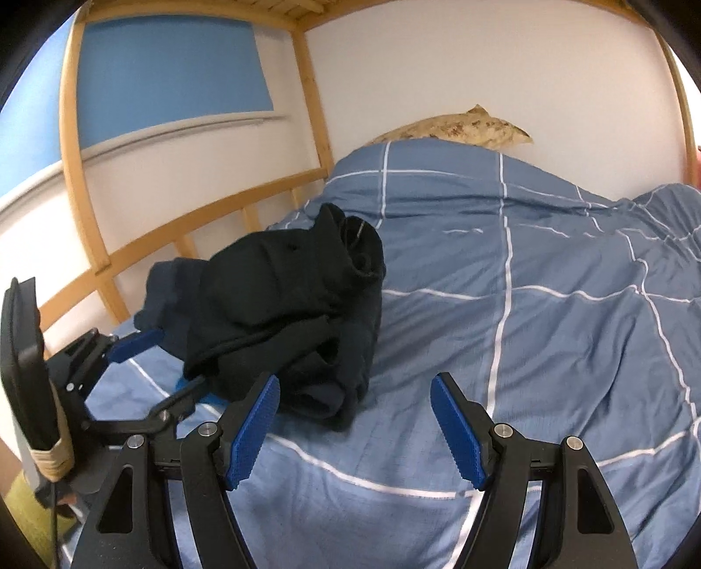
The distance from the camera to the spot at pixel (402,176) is 68.2 cm.
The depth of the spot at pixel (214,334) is 18.2 cm.
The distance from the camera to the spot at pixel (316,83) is 102.6 cm.
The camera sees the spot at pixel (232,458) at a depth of 6.5 cm.
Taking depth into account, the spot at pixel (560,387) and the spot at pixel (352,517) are 25.0 cm apart.
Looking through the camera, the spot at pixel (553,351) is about 26.9 cm away.
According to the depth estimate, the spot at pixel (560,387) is 22.4 cm from the camera.
